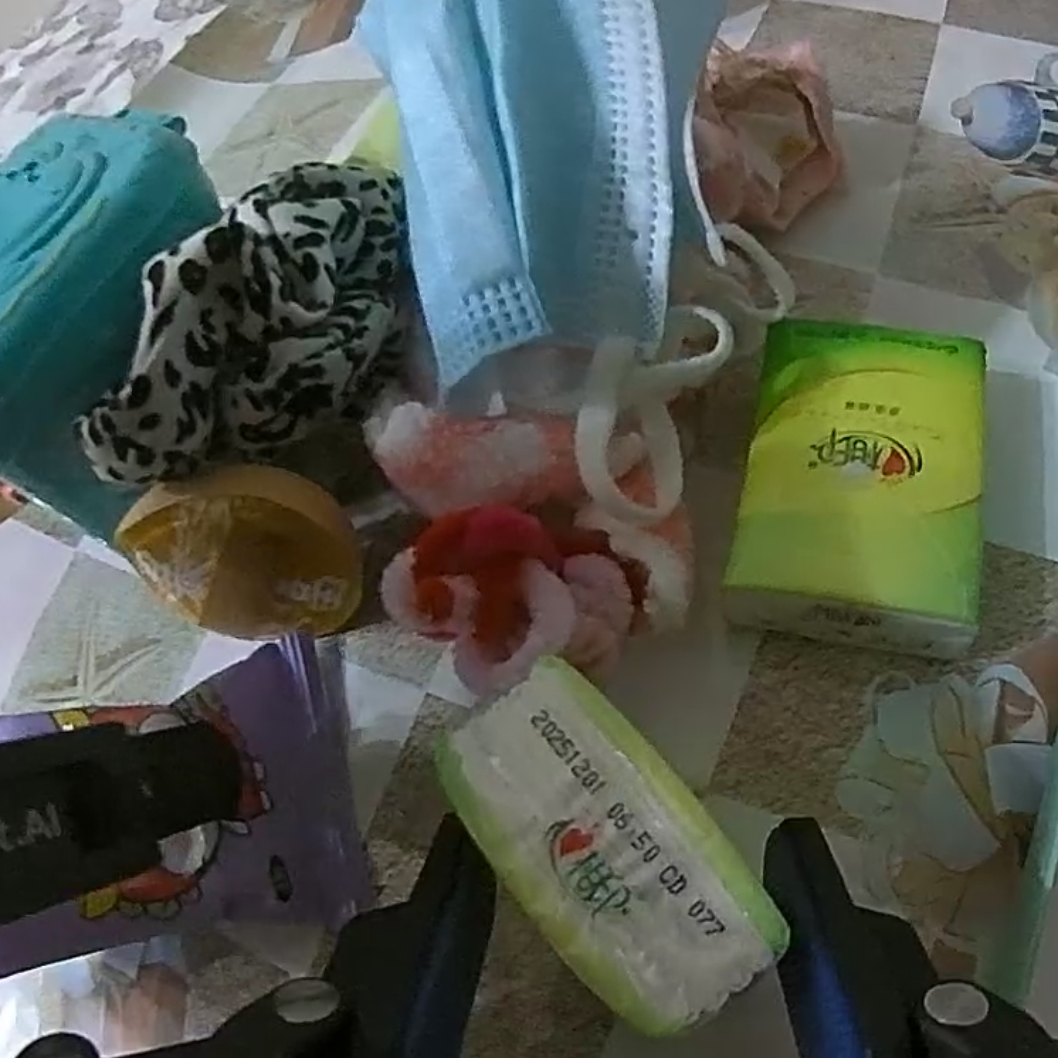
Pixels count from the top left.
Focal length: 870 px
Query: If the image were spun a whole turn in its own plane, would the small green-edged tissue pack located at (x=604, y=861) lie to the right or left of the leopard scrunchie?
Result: right
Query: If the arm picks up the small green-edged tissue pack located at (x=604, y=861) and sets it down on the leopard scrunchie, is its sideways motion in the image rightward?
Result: no
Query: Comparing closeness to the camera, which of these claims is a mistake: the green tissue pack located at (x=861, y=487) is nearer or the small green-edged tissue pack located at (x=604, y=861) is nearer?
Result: the green tissue pack is nearer
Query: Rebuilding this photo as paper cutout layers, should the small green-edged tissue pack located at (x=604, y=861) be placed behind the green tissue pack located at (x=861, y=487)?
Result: no
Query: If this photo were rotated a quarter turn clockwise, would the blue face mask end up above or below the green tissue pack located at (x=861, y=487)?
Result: above
